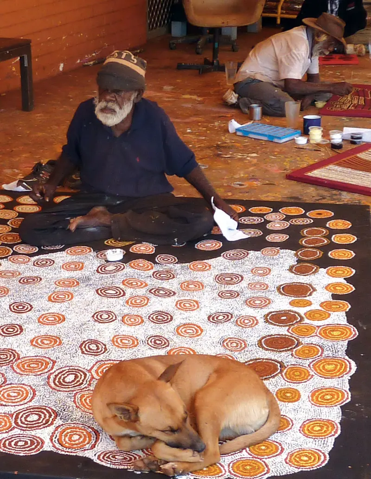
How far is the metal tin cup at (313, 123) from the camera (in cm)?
566.8
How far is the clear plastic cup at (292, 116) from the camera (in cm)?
582.0
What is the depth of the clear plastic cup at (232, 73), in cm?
696.1
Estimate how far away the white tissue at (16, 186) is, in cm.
451.6
